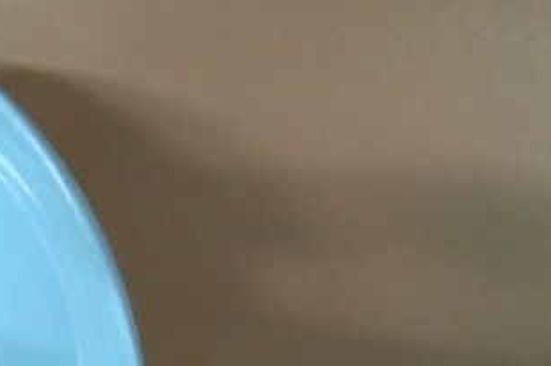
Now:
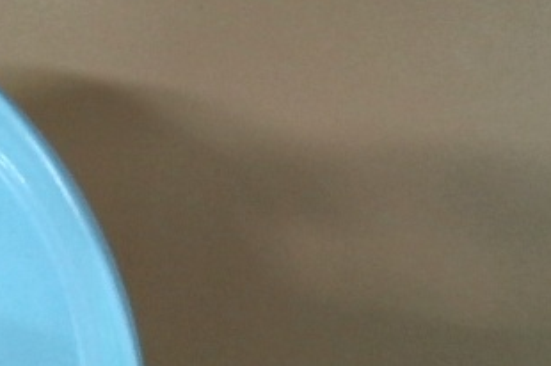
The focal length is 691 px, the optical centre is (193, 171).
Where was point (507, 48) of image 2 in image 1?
[500, 39]
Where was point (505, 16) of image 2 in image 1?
[496, 3]
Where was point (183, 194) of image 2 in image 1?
[142, 211]
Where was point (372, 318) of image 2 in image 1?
[359, 347]
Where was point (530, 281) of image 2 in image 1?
[535, 300]
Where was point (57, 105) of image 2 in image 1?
hidden
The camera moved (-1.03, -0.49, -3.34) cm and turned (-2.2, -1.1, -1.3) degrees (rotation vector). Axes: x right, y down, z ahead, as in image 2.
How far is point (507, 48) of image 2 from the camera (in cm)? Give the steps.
Same point in image 1: (500, 39)
Lens distortion: small
Corrected for the turn = (500, 39) rotated by (2.2, 1.1, 1.3) degrees = (522, 17)
Shift in y = 17 − 48 = -31 px
Pixels from centre = 17 − 171 = -154 px
Depth = (focal length × move down − pixels from centre × move ahead) ÷ shift = (691 × (-0.49) − (-154) × (-3.34)) ÷ (-31) = (-338.59 − 514.36) ÷ (-31) = -852.95 ÷ (-31) = 27.5 cm
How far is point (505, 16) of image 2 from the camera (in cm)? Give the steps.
Same point in image 1: (496, 3)
Lens distortion: small
Corrected for the turn = (496, 3) rotated by (2.2, 1.1, 1.3) degrees = (519, -20)
Shift in y = -20 − 16 = -36 px
Pixels from centre = -20 − 171 = -191 px
Depth = (focal length × move down − pixels from centre × move ahead) ÷ shift = (691 × (-0.49) − (-191) × (-3.34)) ÷ (-36) = (-338.59 − 637.94) ÷ (-36) = -976.53 ÷ (-36) = 27.1 cm
